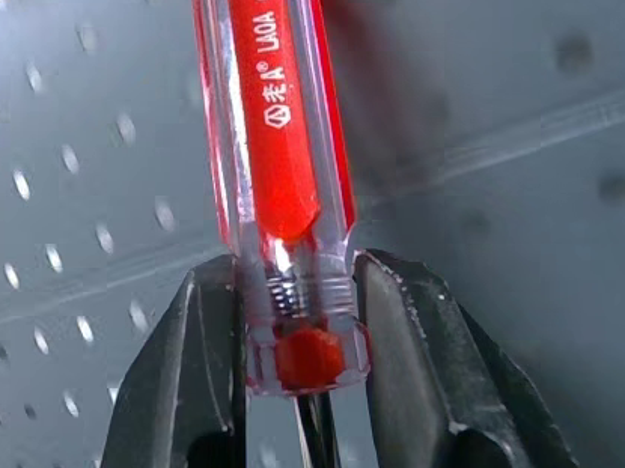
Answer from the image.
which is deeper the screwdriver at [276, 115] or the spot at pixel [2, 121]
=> The spot at pixel [2, 121]
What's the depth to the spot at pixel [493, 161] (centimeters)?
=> About 11.4 cm
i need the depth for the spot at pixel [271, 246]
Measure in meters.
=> About 0.096 m
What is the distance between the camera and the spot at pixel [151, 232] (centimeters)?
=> About 14.9 cm
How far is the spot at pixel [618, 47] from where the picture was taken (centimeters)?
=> About 10.1 cm
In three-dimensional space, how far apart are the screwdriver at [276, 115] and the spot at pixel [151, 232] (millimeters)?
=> About 65 mm
